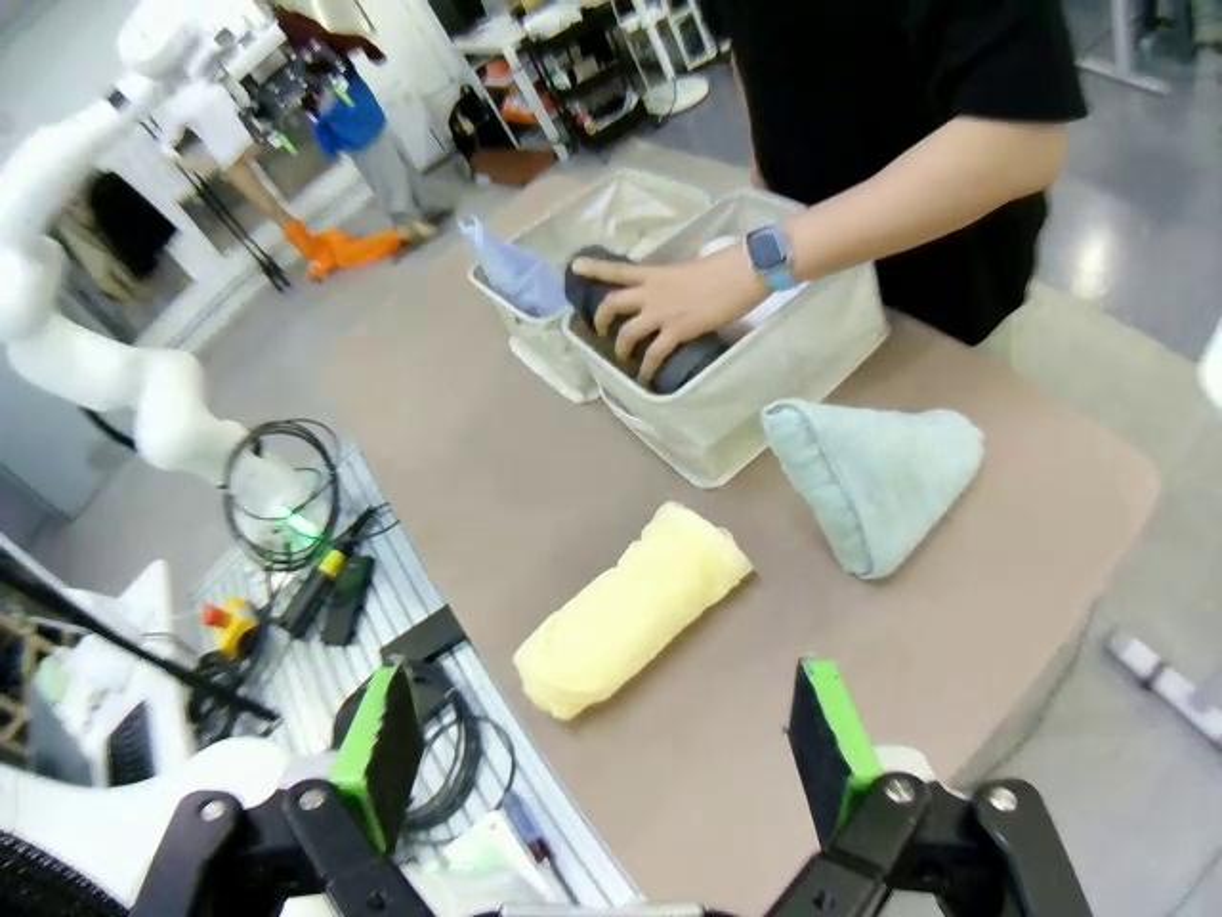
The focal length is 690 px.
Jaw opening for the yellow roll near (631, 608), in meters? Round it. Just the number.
0.09
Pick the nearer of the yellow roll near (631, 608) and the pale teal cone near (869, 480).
pale teal cone
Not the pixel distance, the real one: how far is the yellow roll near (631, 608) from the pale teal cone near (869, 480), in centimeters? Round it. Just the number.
23
